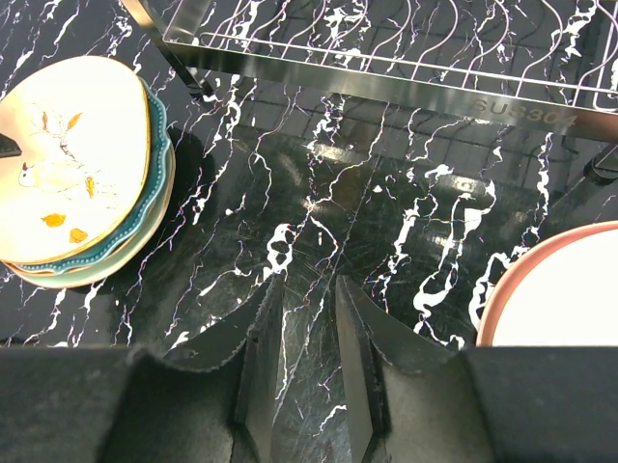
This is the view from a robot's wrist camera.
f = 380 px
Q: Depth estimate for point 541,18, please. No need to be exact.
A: 13 in.
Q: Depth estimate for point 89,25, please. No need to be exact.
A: 18 in.
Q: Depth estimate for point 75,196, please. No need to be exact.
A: 13 in.
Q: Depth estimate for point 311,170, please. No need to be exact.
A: 14 in.
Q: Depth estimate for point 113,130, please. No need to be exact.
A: 14 in.
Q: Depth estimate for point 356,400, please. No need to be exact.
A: 3 in.
